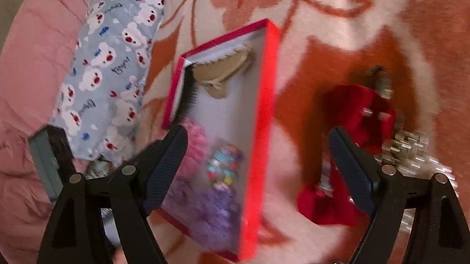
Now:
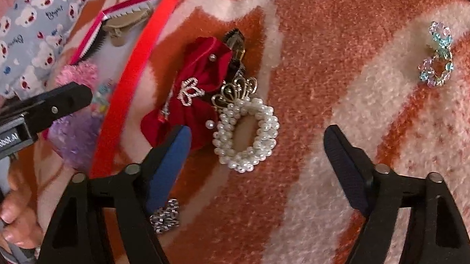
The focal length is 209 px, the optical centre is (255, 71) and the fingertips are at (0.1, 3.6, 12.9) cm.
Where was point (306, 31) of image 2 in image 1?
[455, 59]
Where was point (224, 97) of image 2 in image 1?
[391, 158]
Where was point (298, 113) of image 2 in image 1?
[469, 166]
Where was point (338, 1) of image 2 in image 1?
out of view
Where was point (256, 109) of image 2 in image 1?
[435, 170]
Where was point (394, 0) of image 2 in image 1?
out of view
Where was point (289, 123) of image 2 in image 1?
[462, 180]
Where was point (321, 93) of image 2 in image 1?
out of view
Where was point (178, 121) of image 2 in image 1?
[345, 195]
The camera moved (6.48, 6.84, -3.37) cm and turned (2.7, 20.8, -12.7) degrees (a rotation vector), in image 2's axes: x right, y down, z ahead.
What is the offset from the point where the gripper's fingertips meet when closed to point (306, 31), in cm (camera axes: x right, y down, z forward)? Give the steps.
Match in image 1: (455, 59)
Lens distortion: too large to triangulate
Depth by eye: about 20.1 cm
Right of the camera = (x - centre x) * depth / focal length = (306 - 255) * 20.1 / 209 = 4.9 cm
Down from the camera = (y - centre y) * depth / focal length = (31 - 71) * 20.1 / 209 = -3.8 cm
Offset = (right, down, depth) - fingertips = (4.9, -3.8, 20.1) - (0.1, 3.6, 12.9) = (4.8, -7.4, 7.2) cm
Between the fingers? no
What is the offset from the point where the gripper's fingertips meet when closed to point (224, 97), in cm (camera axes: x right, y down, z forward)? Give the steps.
Match in image 1: (391, 158)
Lens distortion: too large to triangulate
Depth by eye: about 18.5 cm
Right of the camera = (x - centre x) * depth / focal length = (224 - 255) * 18.5 / 209 = -2.7 cm
Down from the camera = (y - centre y) * depth / focal length = (97 - 71) * 18.5 / 209 = 2.3 cm
Offset = (right, down, depth) - fingertips = (-2.7, 2.3, 18.5) - (0.1, 3.6, 12.9) = (-2.8, -1.3, 5.6) cm
Between the fingers? no
